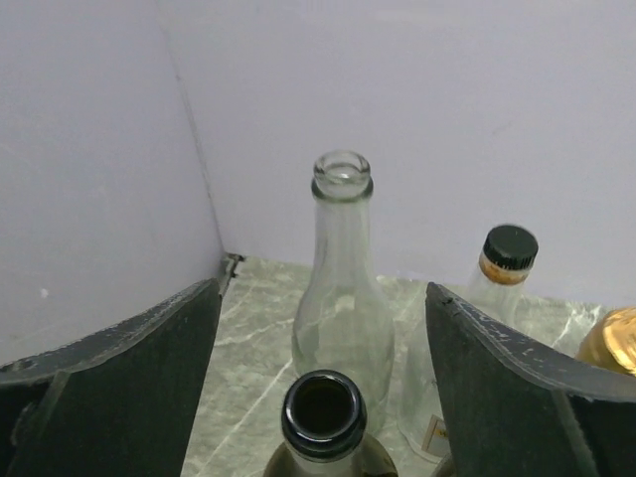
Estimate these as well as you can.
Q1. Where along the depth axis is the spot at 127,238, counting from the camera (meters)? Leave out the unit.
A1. 0.382

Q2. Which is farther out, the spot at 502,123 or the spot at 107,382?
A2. spot at 502,123

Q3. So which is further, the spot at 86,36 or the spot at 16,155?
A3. spot at 86,36

